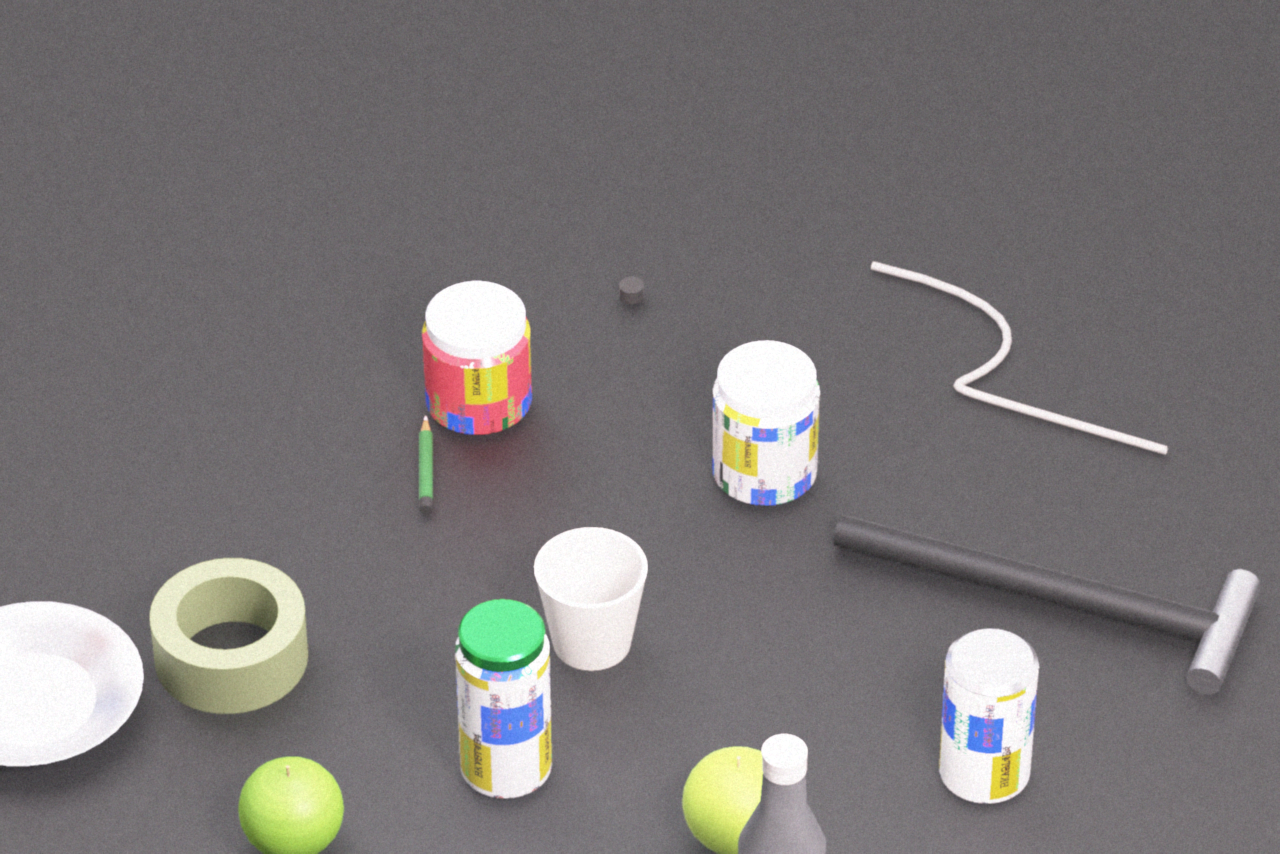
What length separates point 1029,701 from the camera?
11.022ft

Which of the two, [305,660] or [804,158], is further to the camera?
[804,158]

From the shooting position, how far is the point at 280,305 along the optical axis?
3815 mm

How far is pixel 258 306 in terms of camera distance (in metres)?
3.814

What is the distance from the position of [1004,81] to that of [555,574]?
746mm

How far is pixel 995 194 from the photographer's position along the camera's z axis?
154.05 inches

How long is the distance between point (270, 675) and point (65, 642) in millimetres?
168

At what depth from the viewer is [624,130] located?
156.47 inches

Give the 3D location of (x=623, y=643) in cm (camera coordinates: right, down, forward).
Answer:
(-1.2, 16.1, 350.9)

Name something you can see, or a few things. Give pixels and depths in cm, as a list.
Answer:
- cap (631, 290): 380.9 cm
- jar (765, 423): 358.1 cm

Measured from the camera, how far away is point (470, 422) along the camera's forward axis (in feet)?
12.098

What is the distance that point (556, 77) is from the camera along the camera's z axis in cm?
402.6

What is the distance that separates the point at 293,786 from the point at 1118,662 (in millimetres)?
635

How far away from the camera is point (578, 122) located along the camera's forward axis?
398.2cm

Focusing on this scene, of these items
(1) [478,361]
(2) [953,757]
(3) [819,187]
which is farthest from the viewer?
(3) [819,187]

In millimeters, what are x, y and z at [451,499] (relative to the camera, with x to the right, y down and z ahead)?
(-146, 56, 3651)

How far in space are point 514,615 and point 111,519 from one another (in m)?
0.431
